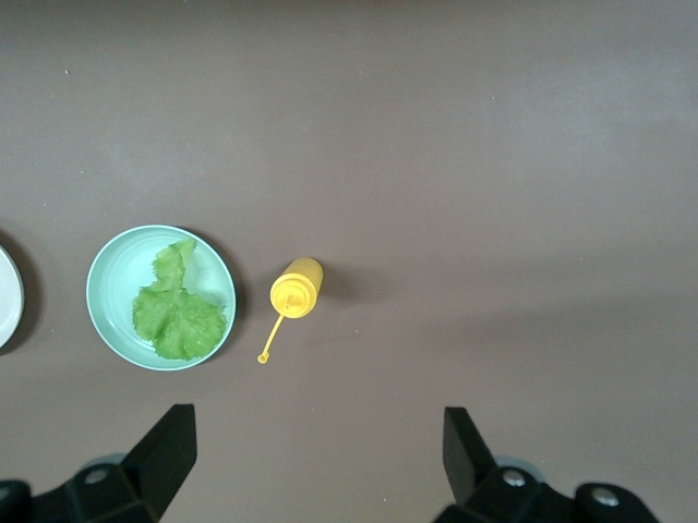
Input: Which way should the end effector shift to line up with the yellow squeeze bottle at [297, 289], left or right?
Output: left
Input: fingertips to the yellow squeeze bottle at [297, 289], forward component along the gripper's axis only?
Output: 26.5 centimetres
Input: Looking at the wrist camera feed, what's the up/down separation between the yellow squeeze bottle at [297, 289] and the gripper's pointing line?
Output: up: 0.3 centimetres
